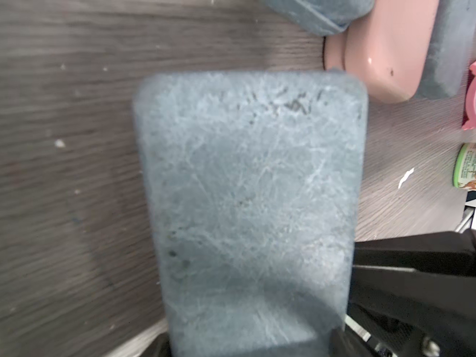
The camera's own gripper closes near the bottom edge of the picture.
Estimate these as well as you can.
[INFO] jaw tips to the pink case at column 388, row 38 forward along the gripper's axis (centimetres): 7.7
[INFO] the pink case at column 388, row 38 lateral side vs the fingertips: right
